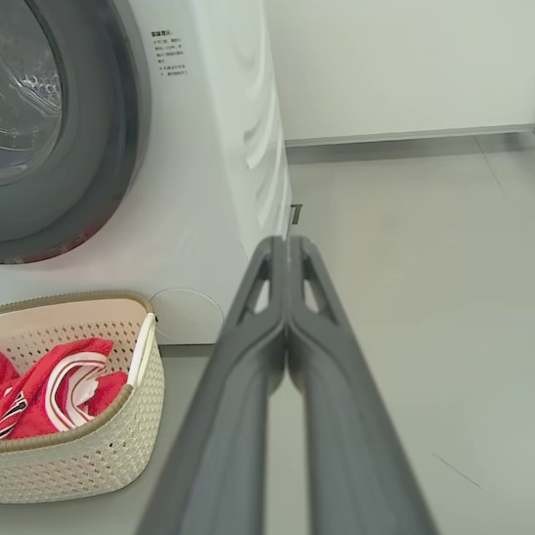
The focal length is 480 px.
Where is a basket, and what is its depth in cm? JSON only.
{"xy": [82, 463], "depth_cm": 50.6}
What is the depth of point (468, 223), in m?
0.877
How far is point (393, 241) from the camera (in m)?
0.881
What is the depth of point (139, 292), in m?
0.659
